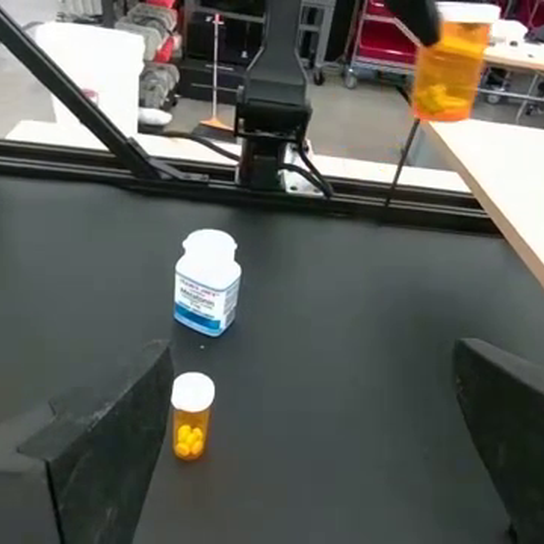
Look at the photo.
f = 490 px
length of the white bottle - 9.1 centimeters.
width of the white bottle in scene - 5.4 centimeters.
